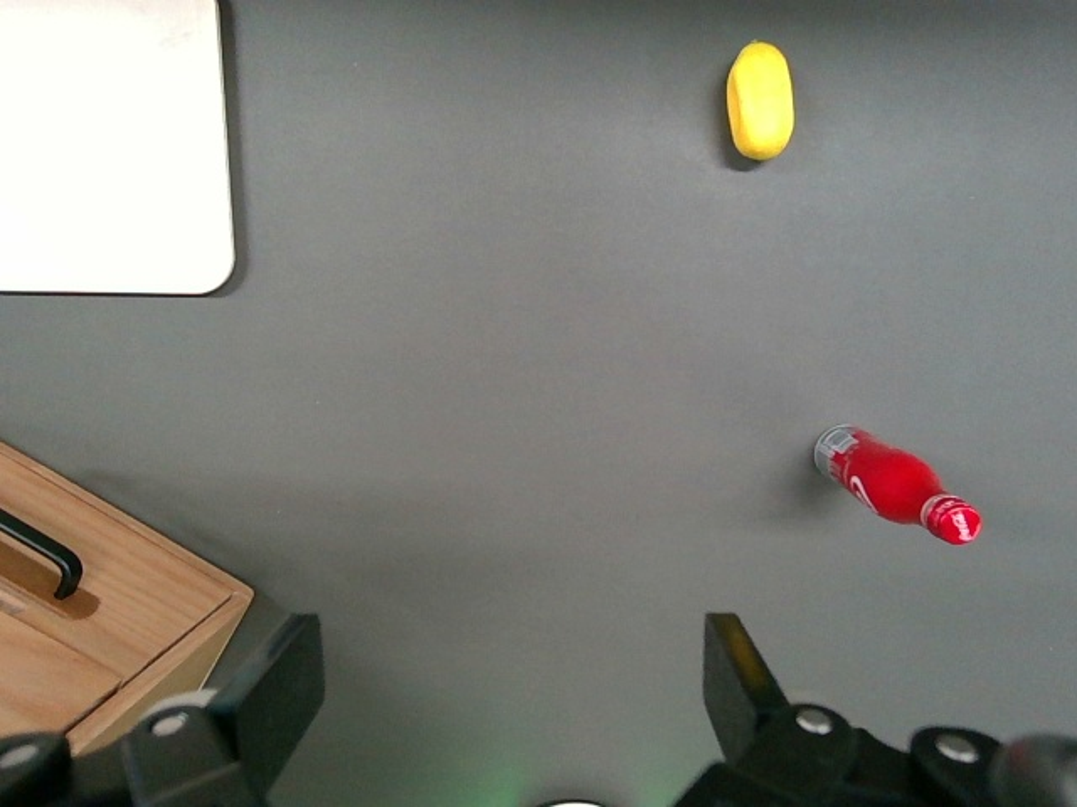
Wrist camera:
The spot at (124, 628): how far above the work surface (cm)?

about 11.7 cm

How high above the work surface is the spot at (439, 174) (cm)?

about 0.0 cm

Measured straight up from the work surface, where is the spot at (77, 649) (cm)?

about 15.2 cm

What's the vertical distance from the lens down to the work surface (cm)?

about 57.1 cm

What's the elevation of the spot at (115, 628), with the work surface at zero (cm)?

about 12.1 cm

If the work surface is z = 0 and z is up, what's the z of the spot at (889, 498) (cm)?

about 12.8 cm

